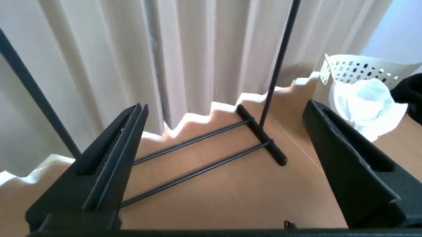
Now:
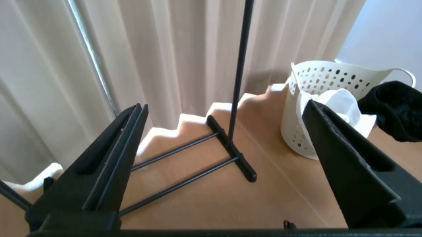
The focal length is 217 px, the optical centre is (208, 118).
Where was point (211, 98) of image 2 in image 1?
[242, 88]
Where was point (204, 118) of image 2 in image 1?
[234, 106]
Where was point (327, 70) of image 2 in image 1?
[355, 64]
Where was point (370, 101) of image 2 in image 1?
[402, 91]
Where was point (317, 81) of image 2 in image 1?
[344, 74]
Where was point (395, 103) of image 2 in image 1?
out of view
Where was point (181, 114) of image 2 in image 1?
[213, 102]
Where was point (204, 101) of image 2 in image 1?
[236, 91]
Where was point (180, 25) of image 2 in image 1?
[224, 16]
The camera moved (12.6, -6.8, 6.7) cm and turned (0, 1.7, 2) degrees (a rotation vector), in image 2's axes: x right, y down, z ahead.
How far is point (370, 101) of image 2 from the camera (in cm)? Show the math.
Match in image 1: (402, 91)
Lens distortion: small
Without the rotation = (402, 91) rotated by (0, -1.7, -2) degrees = (390, 85)
Shift in x = 390 - 370 = 20 px
Pixels from centre = 390 - 208 = 182 px
Depth = (focal length × move right - pixels from centre × move ahead) / shift = (217 × 12.6 - 182 × 6.7) / 20 = (2734.2 - 1219.4) / 20 = 1514.8 / 20 = 75.7 cm
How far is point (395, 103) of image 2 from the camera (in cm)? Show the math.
Match in image 1: out of view, so can't triangulate
Estimated depth ≈ 77.5 cm
